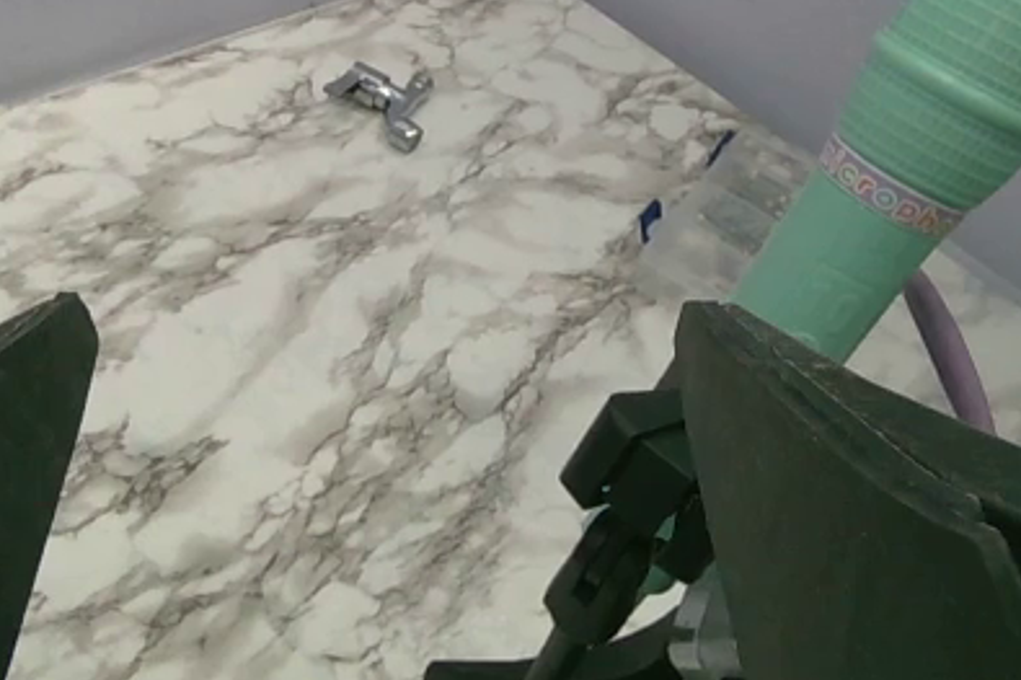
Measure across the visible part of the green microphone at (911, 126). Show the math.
Real span ≈ 4.1 cm
Edge pixels: (851, 90), (1003, 183)
Apparent span = √((1003 - 851)² + (183 - 90)²) = 178 px
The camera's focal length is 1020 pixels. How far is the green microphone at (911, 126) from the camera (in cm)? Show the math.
Depth = focal length × real span / apparent span = 1020 × 4.1 / 178 = 23.5 cm
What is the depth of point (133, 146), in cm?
73.2
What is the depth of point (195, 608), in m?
0.497
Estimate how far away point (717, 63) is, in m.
0.947
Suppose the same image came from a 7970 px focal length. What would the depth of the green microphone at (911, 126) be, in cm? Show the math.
Depth = focal length × real span / apparent span = 7970 × 4.1 / 178 = 183.6 cm
